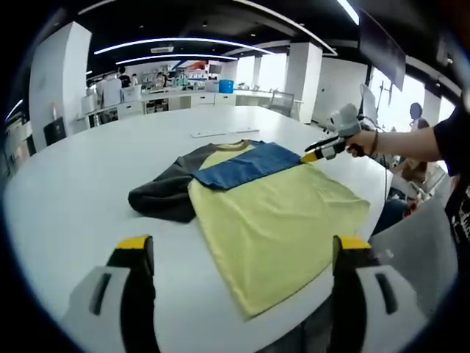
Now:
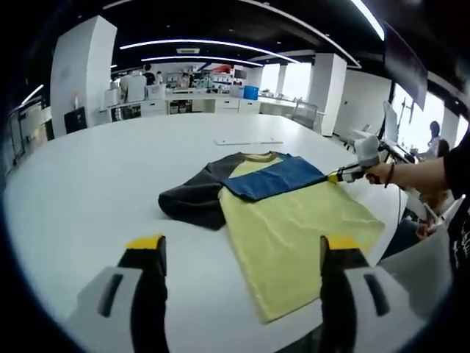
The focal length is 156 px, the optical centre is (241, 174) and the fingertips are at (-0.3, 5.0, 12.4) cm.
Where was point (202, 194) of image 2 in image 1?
[171, 188]
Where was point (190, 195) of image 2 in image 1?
[160, 190]
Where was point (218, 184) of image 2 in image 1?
[188, 176]
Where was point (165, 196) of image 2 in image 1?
[135, 193]
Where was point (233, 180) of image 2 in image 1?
[203, 171]
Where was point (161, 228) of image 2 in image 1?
[134, 226]
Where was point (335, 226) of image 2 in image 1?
[315, 209]
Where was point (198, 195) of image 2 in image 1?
[168, 190]
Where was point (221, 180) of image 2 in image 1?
[191, 172]
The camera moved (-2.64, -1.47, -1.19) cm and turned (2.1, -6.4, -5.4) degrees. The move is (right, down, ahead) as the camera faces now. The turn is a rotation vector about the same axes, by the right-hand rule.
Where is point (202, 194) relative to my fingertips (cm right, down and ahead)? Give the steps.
Match in image 1: (171, 188)
Lens distortion: too large to triangulate
Depth ≈ 30.2 cm
Right of the camera ≈ -7.8 cm
Down from the camera ≈ 4.0 cm
From the fingertips = (right, down, depth) − fingertips = (-7.8, 4.0, 30.2) − (-0.3, 5.0, 12.4) = (-7.5, -1.0, 17.8) cm
Would closing now pinch that exact spot? no
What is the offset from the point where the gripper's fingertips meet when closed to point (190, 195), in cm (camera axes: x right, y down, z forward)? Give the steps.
Match in image 1: (160, 190)
Lens distortion: too large to triangulate
Depth ≈ 29.0 cm
Right of the camera ≈ -10.0 cm
Down from the camera ≈ 4.0 cm
From the fingertips = (right, down, depth) − fingertips = (-10.0, 4.0, 29.0) − (-0.3, 5.0, 12.4) = (-9.7, -1.0, 16.6) cm
Would closing now pinch that exact spot? no
